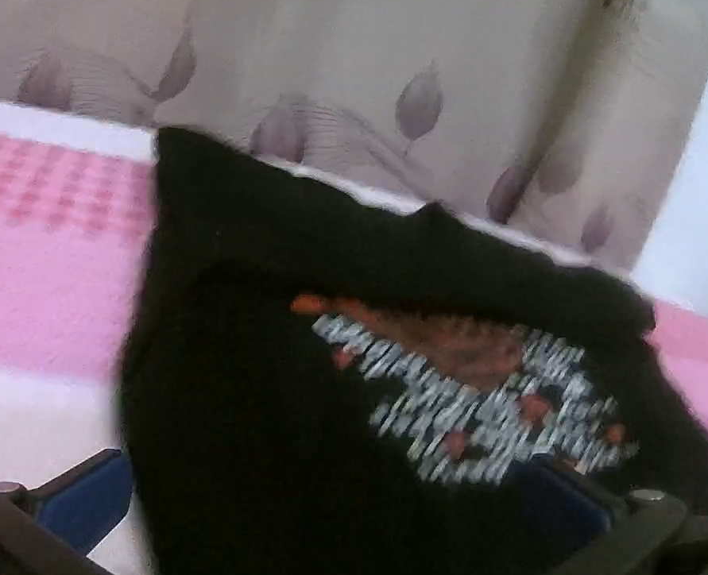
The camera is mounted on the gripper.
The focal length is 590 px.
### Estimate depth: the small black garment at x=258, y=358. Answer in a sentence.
The camera is separated from the small black garment at x=258, y=358 by 29.0cm.

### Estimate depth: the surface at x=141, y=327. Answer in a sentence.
The camera is separated from the surface at x=141, y=327 by 28.3cm.

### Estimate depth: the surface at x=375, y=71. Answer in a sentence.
The camera is separated from the surface at x=375, y=71 by 60.9cm.

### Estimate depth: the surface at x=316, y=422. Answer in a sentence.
The camera is separated from the surface at x=316, y=422 by 26.4cm.

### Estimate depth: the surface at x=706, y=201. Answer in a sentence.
The camera is separated from the surface at x=706, y=201 by 79.5cm.

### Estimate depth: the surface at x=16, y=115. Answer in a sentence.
The camera is separated from the surface at x=16, y=115 by 49.4cm.

